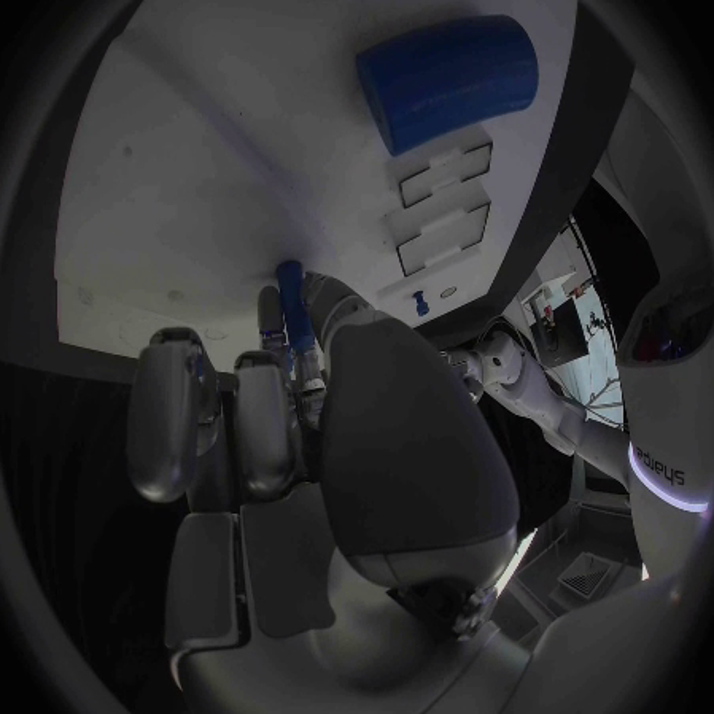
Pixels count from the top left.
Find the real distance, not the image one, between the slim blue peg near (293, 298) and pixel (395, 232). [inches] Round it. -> Roughly 3 in.
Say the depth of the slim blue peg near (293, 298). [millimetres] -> Roughly 117 mm.
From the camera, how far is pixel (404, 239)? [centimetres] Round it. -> The depth is 12 cm.
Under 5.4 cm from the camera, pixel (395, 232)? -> nope
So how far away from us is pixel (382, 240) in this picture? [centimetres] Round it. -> It's about 14 cm away.
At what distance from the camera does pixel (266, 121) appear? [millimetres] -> I'd estimate 58 mm.
